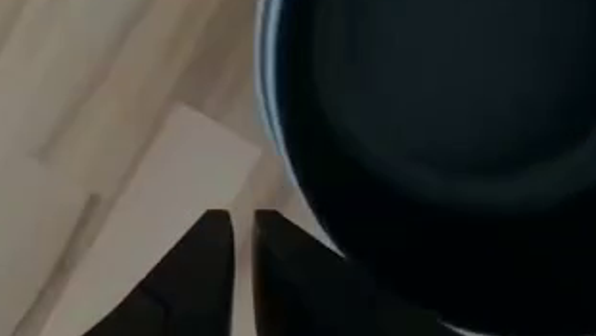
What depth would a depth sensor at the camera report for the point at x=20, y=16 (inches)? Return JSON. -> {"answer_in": 8.9}
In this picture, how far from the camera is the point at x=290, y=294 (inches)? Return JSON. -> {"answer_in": 3.2}
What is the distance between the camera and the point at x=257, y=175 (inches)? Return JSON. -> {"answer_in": 10.3}
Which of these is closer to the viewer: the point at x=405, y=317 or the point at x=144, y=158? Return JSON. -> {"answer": "point at x=405, y=317"}
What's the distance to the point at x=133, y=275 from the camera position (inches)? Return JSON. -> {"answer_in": 10.4}
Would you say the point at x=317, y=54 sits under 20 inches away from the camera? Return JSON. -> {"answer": true}
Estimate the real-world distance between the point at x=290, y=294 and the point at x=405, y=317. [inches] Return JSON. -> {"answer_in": 0.7}
